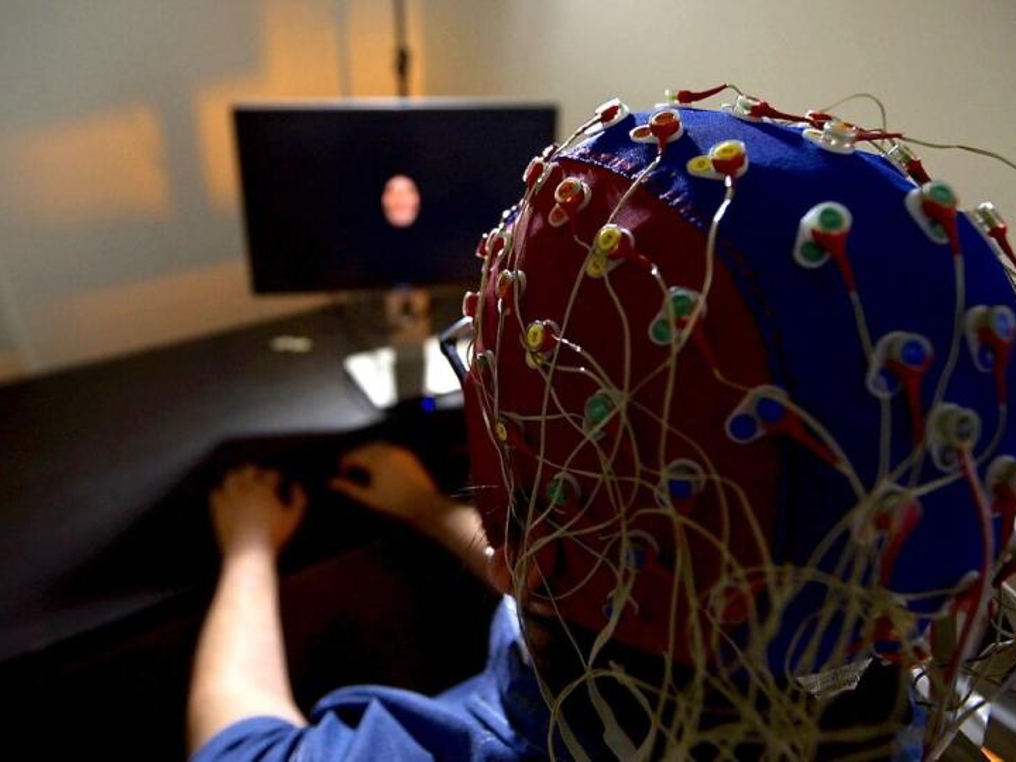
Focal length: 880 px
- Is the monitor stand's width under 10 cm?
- no
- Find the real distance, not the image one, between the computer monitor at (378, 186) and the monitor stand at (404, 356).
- approximately 32 cm
